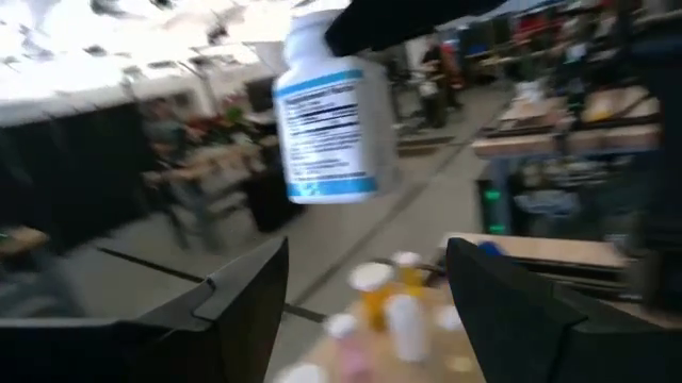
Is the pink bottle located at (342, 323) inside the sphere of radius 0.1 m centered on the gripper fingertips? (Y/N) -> N
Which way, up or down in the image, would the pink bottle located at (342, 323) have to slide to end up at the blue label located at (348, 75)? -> up
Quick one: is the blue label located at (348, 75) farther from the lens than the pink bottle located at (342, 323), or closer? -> closer
